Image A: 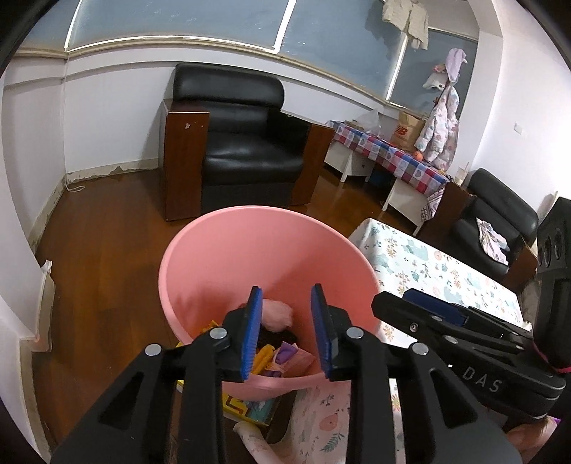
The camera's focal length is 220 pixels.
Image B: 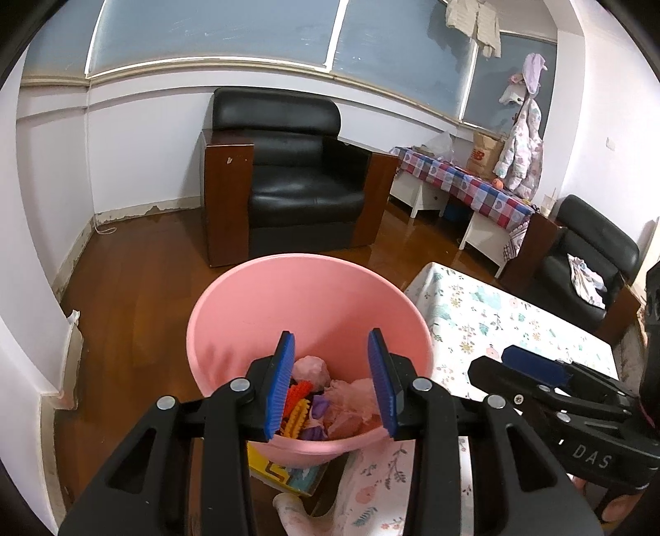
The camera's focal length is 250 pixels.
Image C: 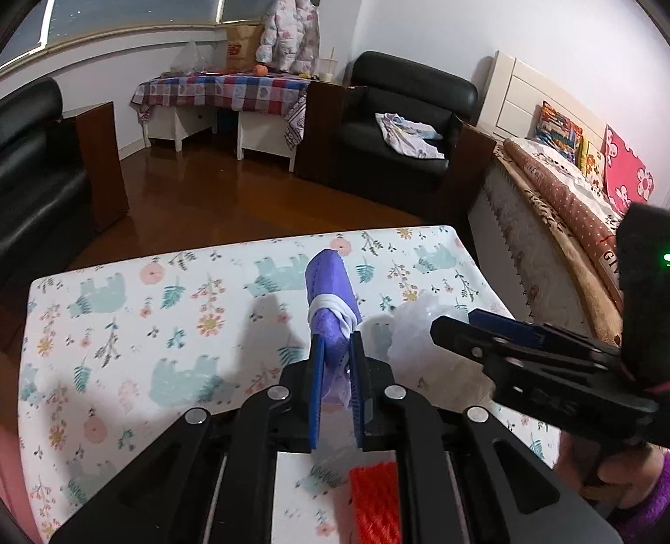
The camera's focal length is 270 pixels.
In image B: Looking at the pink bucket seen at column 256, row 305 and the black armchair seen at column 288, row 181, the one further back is the black armchair.
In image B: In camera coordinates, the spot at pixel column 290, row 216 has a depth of 103.2 cm.
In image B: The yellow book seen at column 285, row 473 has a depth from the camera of 27.3 cm.
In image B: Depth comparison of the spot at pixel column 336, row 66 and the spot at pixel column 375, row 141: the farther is the spot at pixel column 375, row 141.
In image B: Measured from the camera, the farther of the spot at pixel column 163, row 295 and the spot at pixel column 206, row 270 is the spot at pixel column 206, row 270.
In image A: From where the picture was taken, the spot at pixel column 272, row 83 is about 130.4 cm away.
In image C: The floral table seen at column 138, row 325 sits 17.1 cm from the camera.
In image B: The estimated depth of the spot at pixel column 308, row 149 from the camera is 133.5 cm.
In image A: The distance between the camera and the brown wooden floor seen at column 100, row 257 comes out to 67.6 cm.
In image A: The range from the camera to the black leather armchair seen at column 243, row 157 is 98.4 cm.
